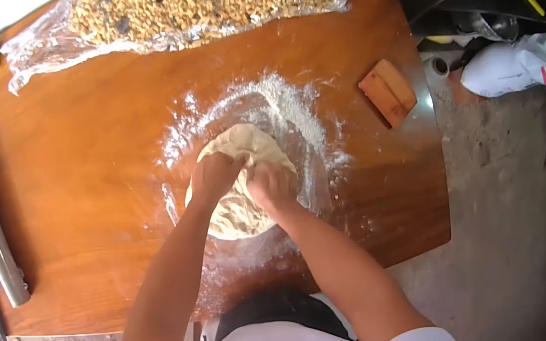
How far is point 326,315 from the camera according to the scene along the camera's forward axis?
1.554 ft

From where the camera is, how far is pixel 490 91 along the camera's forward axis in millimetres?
1452

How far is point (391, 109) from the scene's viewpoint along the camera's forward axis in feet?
2.092

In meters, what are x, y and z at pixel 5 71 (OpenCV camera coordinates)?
(-0.700, -0.288, 0.518)

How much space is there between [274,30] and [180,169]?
36.7 centimetres

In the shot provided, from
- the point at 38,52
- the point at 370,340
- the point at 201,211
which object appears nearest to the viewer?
the point at 370,340

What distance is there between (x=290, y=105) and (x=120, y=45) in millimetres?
397

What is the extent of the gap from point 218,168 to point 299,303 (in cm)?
30.0

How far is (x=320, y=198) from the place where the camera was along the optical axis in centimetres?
64.4

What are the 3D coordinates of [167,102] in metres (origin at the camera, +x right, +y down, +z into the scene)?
(-0.220, -0.147, 0.592)

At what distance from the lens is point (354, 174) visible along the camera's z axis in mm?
657

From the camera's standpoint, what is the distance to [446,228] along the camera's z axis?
696 millimetres

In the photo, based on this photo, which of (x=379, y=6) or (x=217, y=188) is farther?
(x=379, y=6)

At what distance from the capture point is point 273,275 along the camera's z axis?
2.103 feet

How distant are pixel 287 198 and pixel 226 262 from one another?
0.697 feet

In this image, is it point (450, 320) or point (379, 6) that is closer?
point (379, 6)

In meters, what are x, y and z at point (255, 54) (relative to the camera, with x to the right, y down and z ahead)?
(-0.034, -0.251, 0.608)

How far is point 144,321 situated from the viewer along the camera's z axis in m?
0.280

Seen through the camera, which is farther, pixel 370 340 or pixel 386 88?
pixel 386 88

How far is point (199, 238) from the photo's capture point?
432 millimetres

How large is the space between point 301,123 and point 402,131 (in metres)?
0.252

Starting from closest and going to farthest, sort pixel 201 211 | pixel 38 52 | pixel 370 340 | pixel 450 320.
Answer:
1. pixel 370 340
2. pixel 201 211
3. pixel 38 52
4. pixel 450 320

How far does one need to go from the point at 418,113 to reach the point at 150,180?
0.644 m
